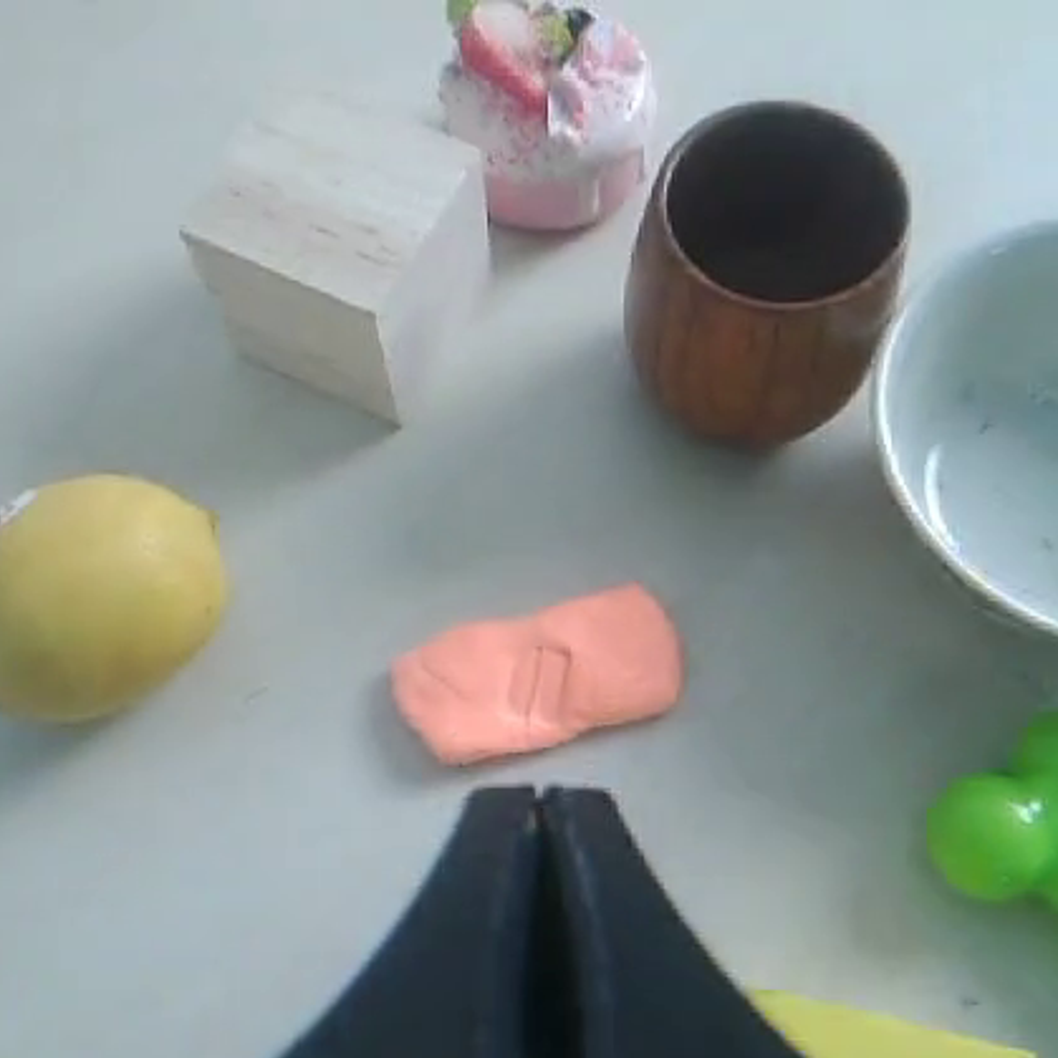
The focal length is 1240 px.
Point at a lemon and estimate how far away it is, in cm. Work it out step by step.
Location: (92, 587)
Opposite edges: (89, 475), (89, 718)
Size in the image = 718 − 475 = 243 px
Actual size ≈ 6.2 cm
Distance = focal length × actual size / size in the image = 1240 × 6.2 / 243 = 31.6 cm
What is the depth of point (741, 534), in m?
0.366
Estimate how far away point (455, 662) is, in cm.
34.1
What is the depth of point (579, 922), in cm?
9.0
